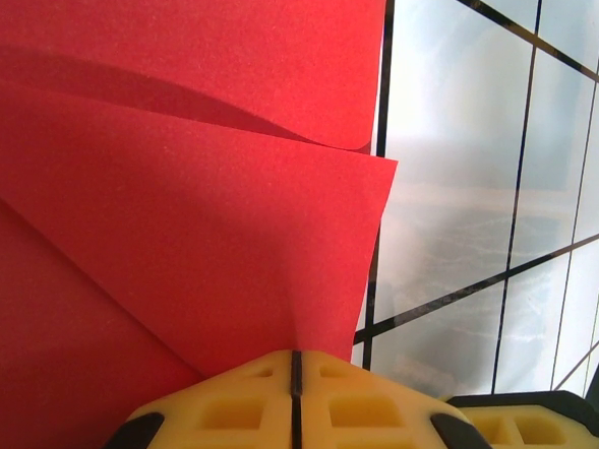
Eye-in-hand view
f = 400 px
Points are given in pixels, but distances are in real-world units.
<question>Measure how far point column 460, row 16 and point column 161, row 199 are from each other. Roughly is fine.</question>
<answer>About 111 millimetres</answer>
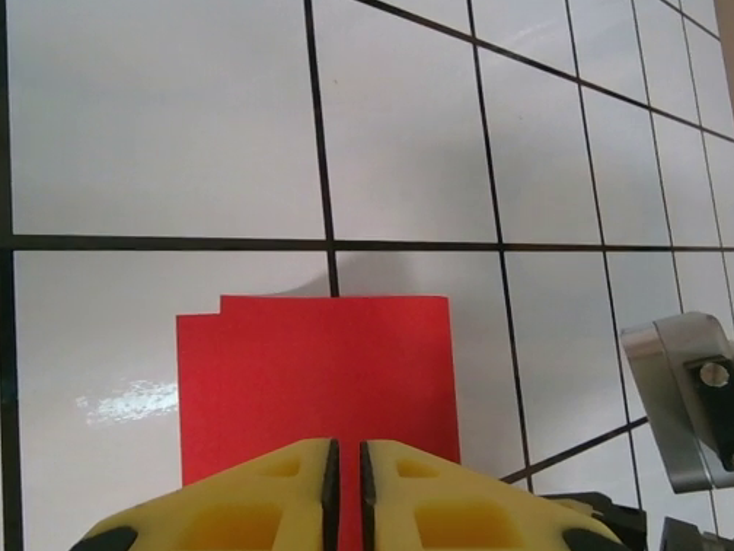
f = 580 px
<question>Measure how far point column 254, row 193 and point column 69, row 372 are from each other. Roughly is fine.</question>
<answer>About 75 millimetres</answer>
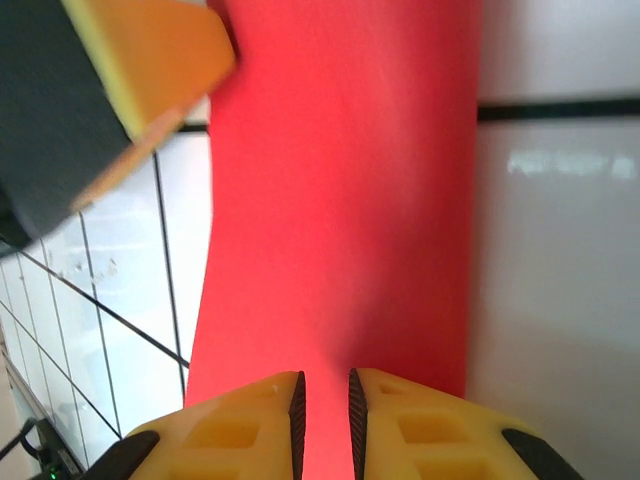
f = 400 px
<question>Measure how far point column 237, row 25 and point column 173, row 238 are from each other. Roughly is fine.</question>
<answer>About 86 millimetres</answer>
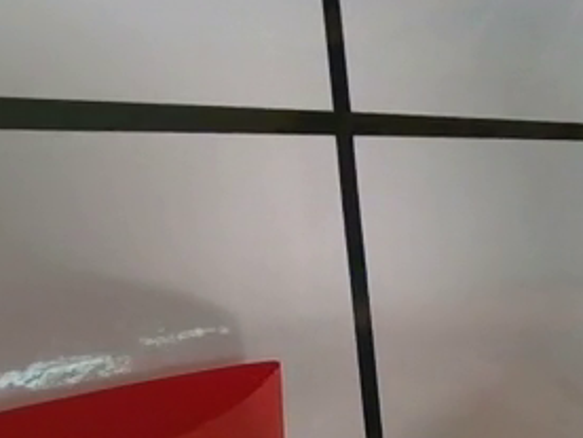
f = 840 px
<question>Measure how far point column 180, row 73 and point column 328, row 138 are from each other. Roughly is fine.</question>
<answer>About 28 millimetres</answer>
